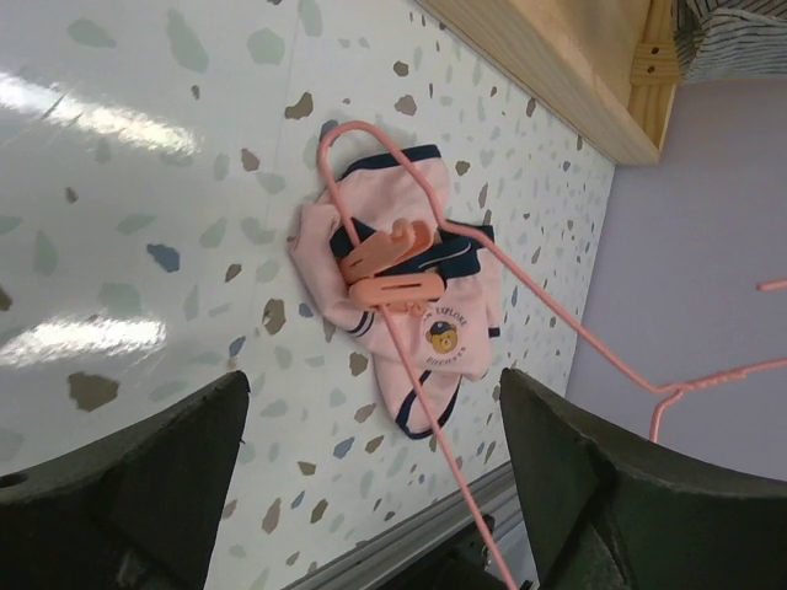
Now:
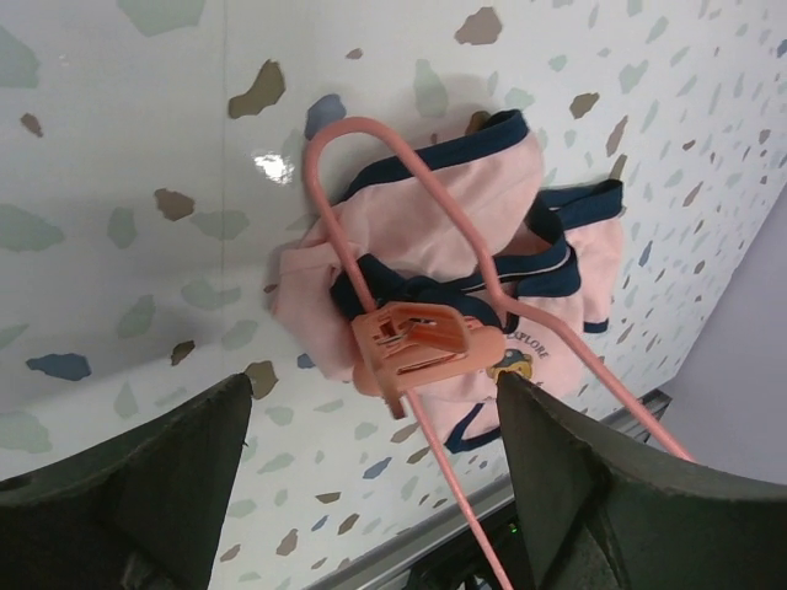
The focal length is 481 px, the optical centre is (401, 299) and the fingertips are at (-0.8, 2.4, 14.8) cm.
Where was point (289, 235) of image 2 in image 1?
[305, 202]
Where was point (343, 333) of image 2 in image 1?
[335, 278]
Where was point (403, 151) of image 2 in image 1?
[385, 140]
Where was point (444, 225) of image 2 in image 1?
[398, 206]
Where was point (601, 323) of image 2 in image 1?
[497, 327]
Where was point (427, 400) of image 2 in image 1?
[386, 365]
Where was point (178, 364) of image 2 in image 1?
[229, 282]
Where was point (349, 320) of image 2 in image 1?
[341, 261]
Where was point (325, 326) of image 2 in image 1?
[324, 271]
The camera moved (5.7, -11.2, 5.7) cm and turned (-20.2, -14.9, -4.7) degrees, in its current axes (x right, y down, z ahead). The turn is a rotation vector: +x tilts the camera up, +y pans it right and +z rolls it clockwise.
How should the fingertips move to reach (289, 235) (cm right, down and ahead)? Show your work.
In image 1: (305, 202)
Lens distortion: small
With the camera's turn undone = (305, 202) rotated by (20.2, 14.9, 4.7) degrees = (445, 2)
Disparity in y = 2 − 235 = -233 px
Pixels from centre = 2 − 299 = -297 px
Depth = (focal length × move down − pixels from centre × move ahead) ÷ disparity = (481 × (-11.2) − (-297) × 5.7) ÷ (-233) = (-5387.2 − (-1692.9)) ÷ (-233) = -3694.3 ÷ (-233) = 15.9 cm
Right of the camera = (x − centre x) × depth ÷ focal length = (289 − 401) × 15.9 ÷ 481 = -3.7 cm
Down from the camera = (y − centre y) × depth ÷ focal length = (235 − 299) × 15.9 ÷ 481 = -2.1 cm
Offset = (right, down, depth) − fingertips = (-3.7, -2.1, 15.9) − (-0.8, 2.4, 14.8) = (-2.9, -4.5, 1.1) cm
Between the fingers? no
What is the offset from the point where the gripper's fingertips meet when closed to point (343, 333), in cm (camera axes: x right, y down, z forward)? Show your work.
In image 1: (335, 278)
Lens distortion: small
With the camera's turn undone = (335, 278) rotated by (20.2, 14.9, 4.7) degrees = (471, 97)
Disparity in y = 97 − 333 = -236 px
Pixels from centre = 97 − 299 = -202 px
Depth = (focal length × move down − pixels from centre × move ahead) ÷ disparity = (481 × (-11.2) − (-202) × 5.7) ÷ (-236) = (-5387.2 − (-1151.4)) ÷ (-236) = -4235.8 ÷ (-236) = 17.9 cm
Right of the camera = (x − centre x) × depth ÷ focal length = (343 − 401) × 17.9 ÷ 481 = -2.2 cm
Down from the camera = (y − centre y) × depth ÷ focal length = (333 − 299) × 17.9 ÷ 481 = 1.3 cm
Offset = (right, down, depth) − fingertips = (-2.2, 1.3, 17.9) − (-0.8, 2.4, 14.8) = (-1.4, -1.1, 3.1) cm
Between the fingers? no
